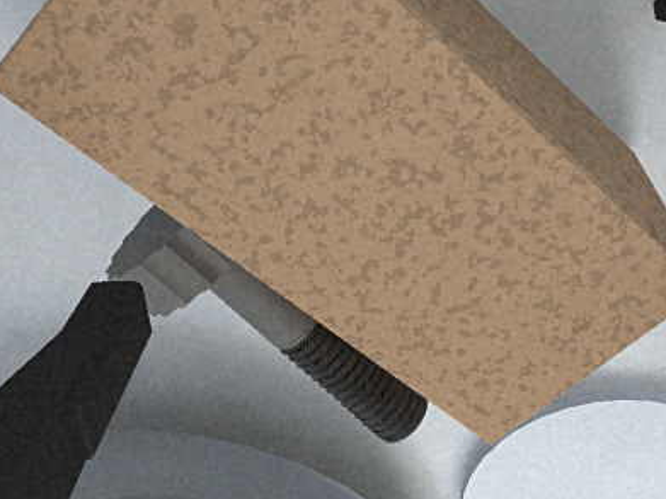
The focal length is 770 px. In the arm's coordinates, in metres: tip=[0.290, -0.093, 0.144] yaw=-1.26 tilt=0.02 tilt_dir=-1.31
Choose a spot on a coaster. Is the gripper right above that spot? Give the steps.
Coaster: pixel (608, 496)
Going straight down, the gripper lands at: (422, 166)
Error right in the picture ≈ 0.052 m
Error up in the picture ≈ -0.108 m
Picture right, in the arm's axes = (cos(yaw), sin(yaw)) = (cos(-1.26), sin(-1.26)) = (0.306, -0.952)
Picture up, in the arm's axes = (-sin(yaw), cos(yaw)) = (0.952, 0.306)
Move = error right × picture right + error up × picture up = 0.052 × (0.306, -0.952) + (-0.108) × (0.952, 0.306) = (-0.087, -0.083) m
Goal = tip + move = (0.290, -0.093) + (-0.087, -0.083) = (0.203, -0.176) m
Distance to move = √((-0.087)² + (-0.083)²) = 0.120 m
Lined up (within 0.02 m)? 0.120 ≥ 0.02, so no
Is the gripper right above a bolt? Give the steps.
Bolt: pixel (307, 343)
Going straight down, the gripper lands at: (422, 166)
Error right in the picture ≈ -0.026 m
Error up in the picture ≈ -0.029 m
Picture right, in the arm's axes = (cos(yaw), sin(yaw)) = (cos(-1.26), sin(-1.26)) = (0.306, -0.952)
Picture up, in the arm's axes = (-sin(yaw), cos(yaw)) = (0.952, 0.306)
Move = error right × picture right + error up × picture up = -0.026 × (0.306, -0.952) + (-0.029) × (0.952, 0.306) = (-0.036, 0.016) m
Goal = tip + move = (0.290, -0.093) + (-0.036, 0.016) = (0.254, -0.077) m
Distance to move = √((-0.036)² + 0.016²) = 0.039 m
Lined up (within 0.02 m)? 0.039 ≥ 0.02, so no
